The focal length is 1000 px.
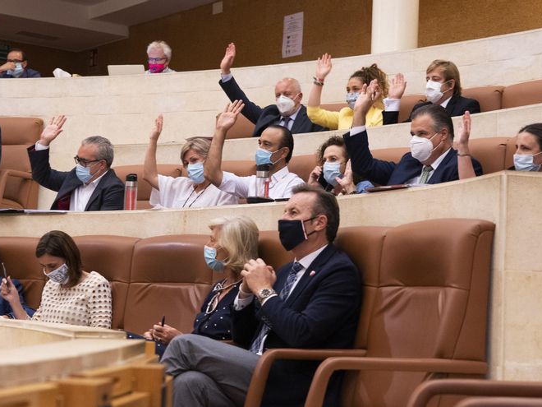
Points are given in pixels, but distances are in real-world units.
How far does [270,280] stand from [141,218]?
151 centimetres

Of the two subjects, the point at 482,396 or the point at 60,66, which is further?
the point at 60,66

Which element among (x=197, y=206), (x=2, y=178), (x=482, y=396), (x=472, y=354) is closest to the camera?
(x=482, y=396)

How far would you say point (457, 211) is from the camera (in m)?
3.09

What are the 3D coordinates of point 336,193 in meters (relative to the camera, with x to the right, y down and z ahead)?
(0.30, -0.04, 4.54)

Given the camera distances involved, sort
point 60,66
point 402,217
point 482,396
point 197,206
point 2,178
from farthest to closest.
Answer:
point 60,66 → point 2,178 → point 197,206 → point 402,217 → point 482,396

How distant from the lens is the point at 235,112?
16.0 ft

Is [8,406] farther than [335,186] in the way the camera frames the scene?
No

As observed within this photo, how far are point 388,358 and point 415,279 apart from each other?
1.03 feet

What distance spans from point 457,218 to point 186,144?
224 centimetres

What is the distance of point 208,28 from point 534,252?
30.3 ft

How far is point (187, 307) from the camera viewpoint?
3.99 meters

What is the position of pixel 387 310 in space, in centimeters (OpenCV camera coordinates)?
(36, 33, 308)

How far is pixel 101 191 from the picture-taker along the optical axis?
5145 millimetres

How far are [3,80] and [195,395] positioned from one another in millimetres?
5462

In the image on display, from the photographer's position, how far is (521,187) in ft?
9.30

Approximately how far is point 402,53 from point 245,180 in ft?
7.18

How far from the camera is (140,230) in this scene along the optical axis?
4.60 meters

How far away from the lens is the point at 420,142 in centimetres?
404

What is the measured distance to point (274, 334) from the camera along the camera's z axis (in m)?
3.33

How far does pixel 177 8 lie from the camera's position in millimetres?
11921

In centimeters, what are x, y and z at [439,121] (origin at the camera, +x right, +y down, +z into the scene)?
(69, -34, 407)

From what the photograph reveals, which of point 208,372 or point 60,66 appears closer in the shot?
point 208,372
